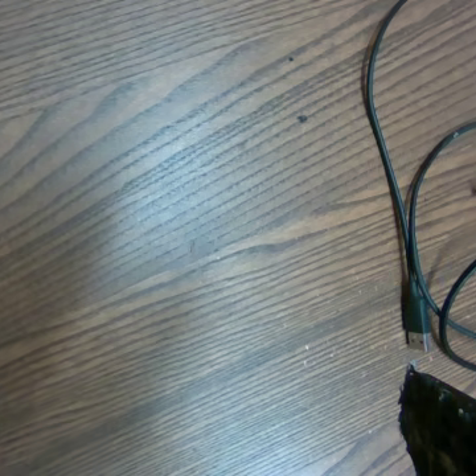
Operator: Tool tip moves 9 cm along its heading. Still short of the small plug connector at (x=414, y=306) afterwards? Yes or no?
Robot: Yes.
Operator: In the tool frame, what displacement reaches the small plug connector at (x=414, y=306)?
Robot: Right by 15.0 cm, down by 10.2 cm, forward by 17.9 cm.
